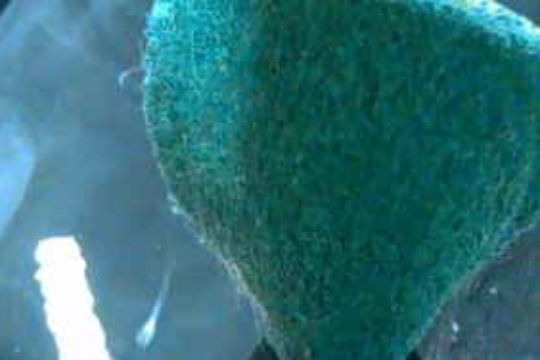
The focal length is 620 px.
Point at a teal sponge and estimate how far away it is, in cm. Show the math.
Pixel: (378, 121)
Edge pixels: (203, 240), (489, 0)
Size in pixels = √((489 − 203)² + (240 − 0)²) = 373 px
True size ≈ 4.4 cm
Depth = focal length × true size / size in pixels = 620 × 4.4 / 373 = 7.3 cm
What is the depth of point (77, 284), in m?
0.24
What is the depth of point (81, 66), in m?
0.23
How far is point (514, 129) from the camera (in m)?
0.07
